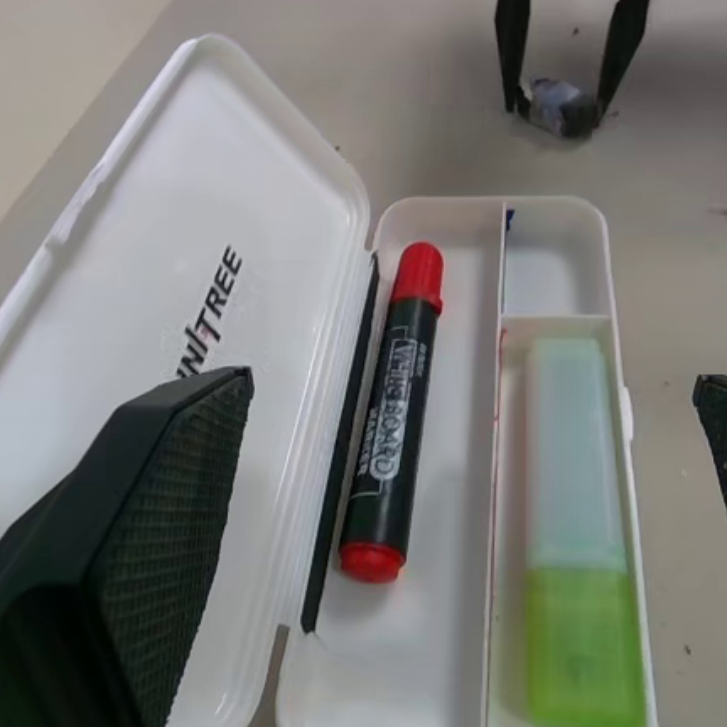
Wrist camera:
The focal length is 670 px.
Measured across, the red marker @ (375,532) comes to 0.017 metres.
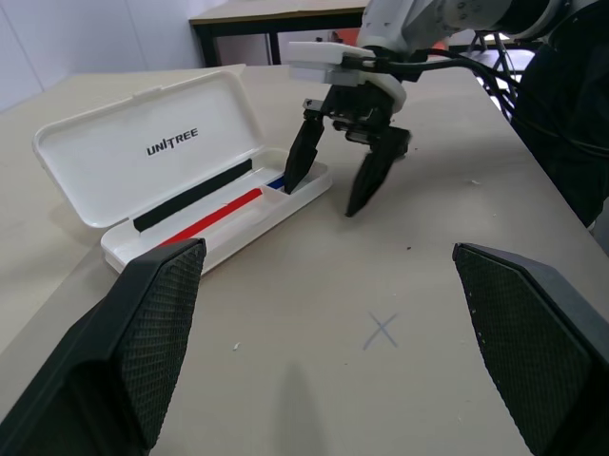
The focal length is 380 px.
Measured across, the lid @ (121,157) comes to 0.085 metres.
